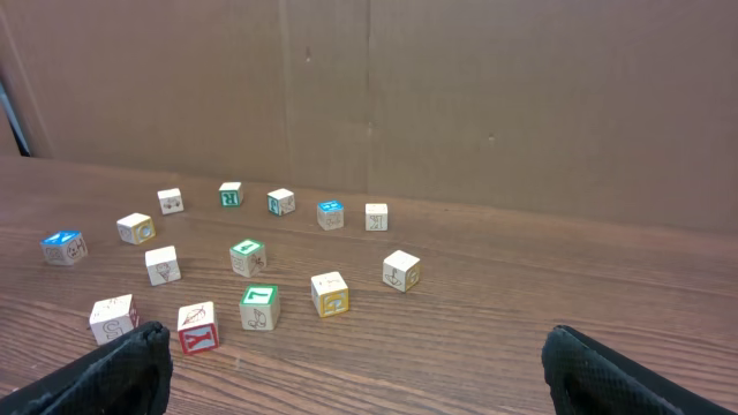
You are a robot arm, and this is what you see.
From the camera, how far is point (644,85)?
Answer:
I'd say 477 millimetres.
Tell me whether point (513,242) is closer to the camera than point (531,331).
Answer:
no
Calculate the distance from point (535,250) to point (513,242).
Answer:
I'd say 29 millimetres.
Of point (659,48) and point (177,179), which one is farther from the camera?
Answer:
Point (177,179) is deeper.
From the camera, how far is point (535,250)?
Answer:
Point (535,250) sits about 482 millimetres away.
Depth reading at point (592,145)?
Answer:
524 millimetres.
